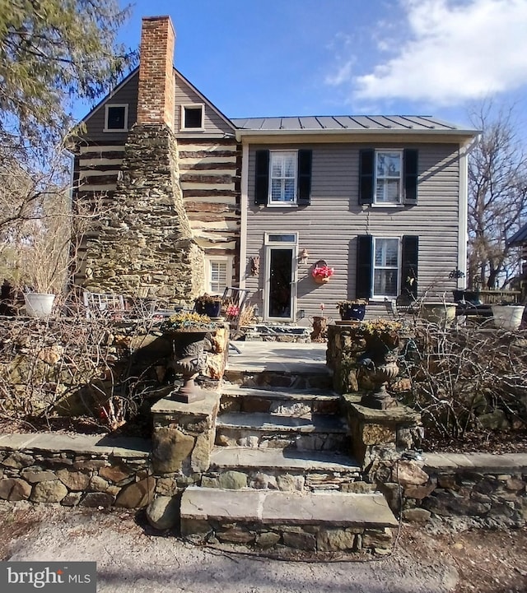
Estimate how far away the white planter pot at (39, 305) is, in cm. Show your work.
Endpoints: (24, 298), (55, 298)
Actual size ≈ 36.0 cm
Size in pixels = 55 - 24 = 31 px
Focal length ≈ 380 px
Depth = focal length · actual size / size in pixels = 380 · 36.0 / 31 = 441.3 cm
